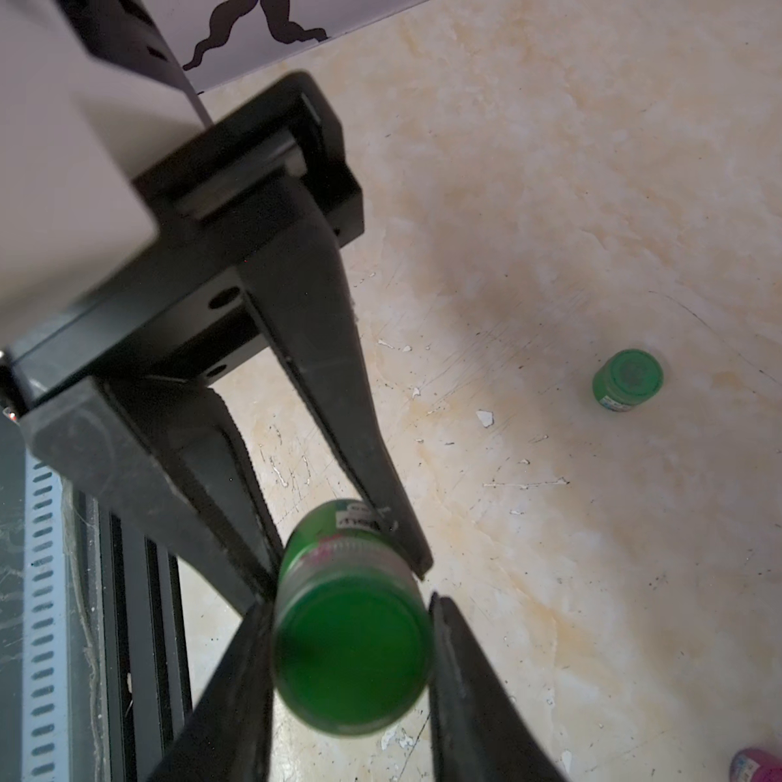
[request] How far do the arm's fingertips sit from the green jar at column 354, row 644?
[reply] Around 11mm.
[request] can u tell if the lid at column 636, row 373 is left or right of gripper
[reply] Right.
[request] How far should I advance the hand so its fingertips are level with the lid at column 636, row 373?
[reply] Around 201mm.
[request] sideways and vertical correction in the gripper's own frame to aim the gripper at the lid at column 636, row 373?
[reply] 192mm to the right, 40mm down.
